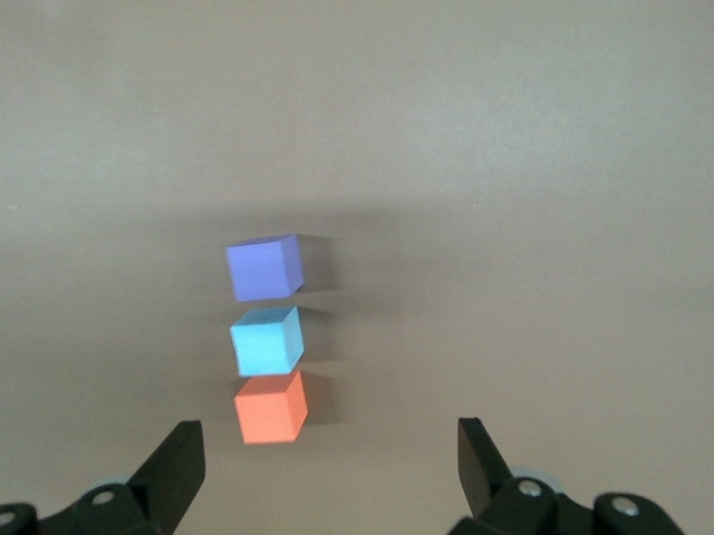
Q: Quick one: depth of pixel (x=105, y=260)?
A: 54 cm
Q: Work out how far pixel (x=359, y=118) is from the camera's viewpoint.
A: 46 cm
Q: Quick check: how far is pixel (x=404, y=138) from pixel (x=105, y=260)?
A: 40 cm
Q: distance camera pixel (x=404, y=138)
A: 46 cm
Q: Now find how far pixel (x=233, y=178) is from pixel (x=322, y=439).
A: 35 cm
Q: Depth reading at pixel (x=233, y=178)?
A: 50 cm
